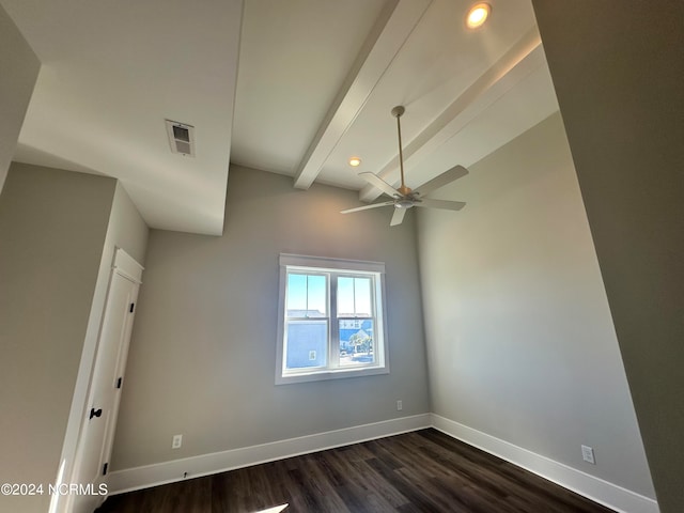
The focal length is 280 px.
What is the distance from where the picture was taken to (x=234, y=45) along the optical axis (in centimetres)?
114

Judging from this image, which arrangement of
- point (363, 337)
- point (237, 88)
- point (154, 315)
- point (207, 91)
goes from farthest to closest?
point (363, 337), point (154, 315), point (237, 88), point (207, 91)

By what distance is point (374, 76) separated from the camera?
7.00 ft

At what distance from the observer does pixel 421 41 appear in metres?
2.07

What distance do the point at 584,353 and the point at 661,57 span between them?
2733mm

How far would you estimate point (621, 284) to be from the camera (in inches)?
26.4

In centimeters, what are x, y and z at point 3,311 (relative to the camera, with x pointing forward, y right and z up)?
(165, -198, -32)

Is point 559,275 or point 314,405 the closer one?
point 559,275

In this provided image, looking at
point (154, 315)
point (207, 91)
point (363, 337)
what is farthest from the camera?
point (363, 337)

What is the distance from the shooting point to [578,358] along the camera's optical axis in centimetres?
254

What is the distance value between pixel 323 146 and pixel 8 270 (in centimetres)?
254

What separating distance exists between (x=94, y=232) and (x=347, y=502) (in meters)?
2.89

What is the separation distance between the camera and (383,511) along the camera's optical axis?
2291mm

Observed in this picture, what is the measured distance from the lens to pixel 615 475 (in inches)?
89.1

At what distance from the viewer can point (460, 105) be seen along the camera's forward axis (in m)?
2.61

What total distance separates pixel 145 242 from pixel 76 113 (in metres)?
1.84

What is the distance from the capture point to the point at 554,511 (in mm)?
2236

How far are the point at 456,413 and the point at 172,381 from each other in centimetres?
343

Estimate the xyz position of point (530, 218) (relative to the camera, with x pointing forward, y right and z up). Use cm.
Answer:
(301, 201, 40)

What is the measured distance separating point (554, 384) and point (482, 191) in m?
2.24

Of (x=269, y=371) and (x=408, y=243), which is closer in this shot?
(x=269, y=371)

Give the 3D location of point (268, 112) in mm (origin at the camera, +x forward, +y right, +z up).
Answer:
(2752, -714, 1402)

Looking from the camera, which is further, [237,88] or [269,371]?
[269,371]
